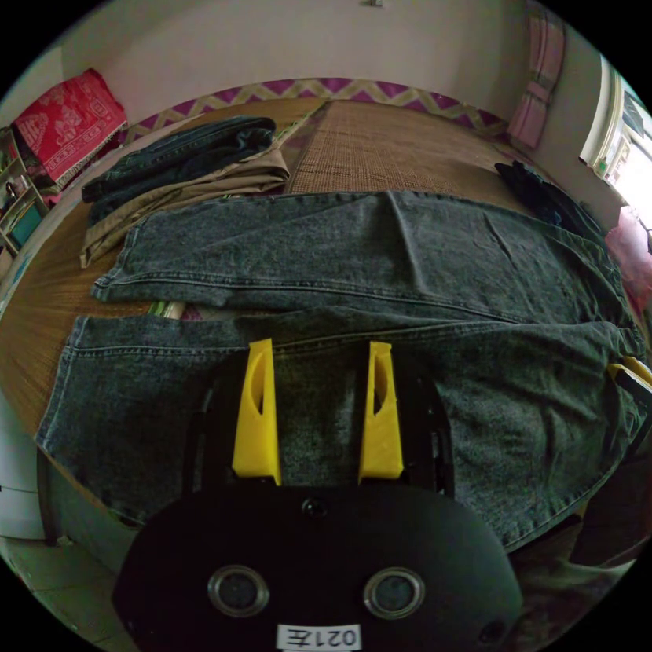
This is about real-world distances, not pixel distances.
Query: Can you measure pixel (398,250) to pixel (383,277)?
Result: approx. 5.8 centimetres
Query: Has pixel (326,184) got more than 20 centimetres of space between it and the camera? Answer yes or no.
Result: yes
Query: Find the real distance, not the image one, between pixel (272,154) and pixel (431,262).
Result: approx. 39.0 centimetres
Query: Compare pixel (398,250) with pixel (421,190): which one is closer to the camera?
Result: pixel (398,250)
